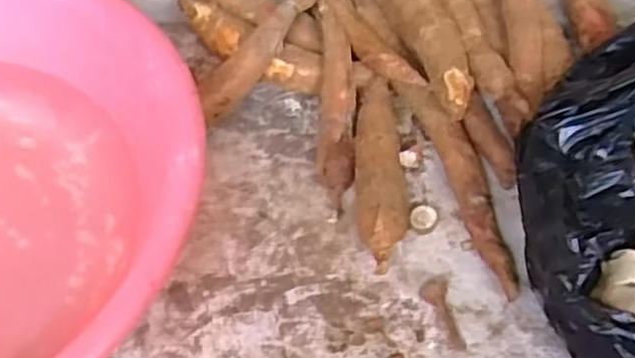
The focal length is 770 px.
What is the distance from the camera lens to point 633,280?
0.530 meters

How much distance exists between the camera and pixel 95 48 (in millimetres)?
568

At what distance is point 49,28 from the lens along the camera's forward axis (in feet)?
1.898

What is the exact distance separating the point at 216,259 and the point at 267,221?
0.049m

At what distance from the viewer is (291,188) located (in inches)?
23.83

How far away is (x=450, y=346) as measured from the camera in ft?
1.714

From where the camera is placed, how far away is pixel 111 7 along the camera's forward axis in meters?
0.556

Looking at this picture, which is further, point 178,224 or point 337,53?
point 337,53

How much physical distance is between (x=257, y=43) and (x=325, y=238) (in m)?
0.167

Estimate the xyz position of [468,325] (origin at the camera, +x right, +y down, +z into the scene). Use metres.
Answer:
(0.106, 0.103, 0.532)

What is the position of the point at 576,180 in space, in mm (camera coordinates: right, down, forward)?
(181, 1, 528)

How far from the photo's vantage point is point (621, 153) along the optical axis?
0.570 meters

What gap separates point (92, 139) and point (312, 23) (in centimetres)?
21.1

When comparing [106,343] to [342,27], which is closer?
[106,343]

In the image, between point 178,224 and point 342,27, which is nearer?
point 178,224

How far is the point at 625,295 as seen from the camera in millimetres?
524

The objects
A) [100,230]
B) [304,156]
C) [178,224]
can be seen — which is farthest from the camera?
[304,156]

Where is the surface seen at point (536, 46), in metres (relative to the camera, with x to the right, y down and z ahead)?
(0.178, -0.108, 0.622)

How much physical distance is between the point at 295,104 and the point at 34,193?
0.220 m

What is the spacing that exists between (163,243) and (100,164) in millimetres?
179

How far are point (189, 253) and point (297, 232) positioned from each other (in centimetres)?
8.2

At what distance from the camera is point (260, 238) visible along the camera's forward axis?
578 millimetres

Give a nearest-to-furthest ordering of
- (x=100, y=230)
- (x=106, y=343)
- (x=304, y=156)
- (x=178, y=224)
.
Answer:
1. (x=106, y=343)
2. (x=178, y=224)
3. (x=100, y=230)
4. (x=304, y=156)
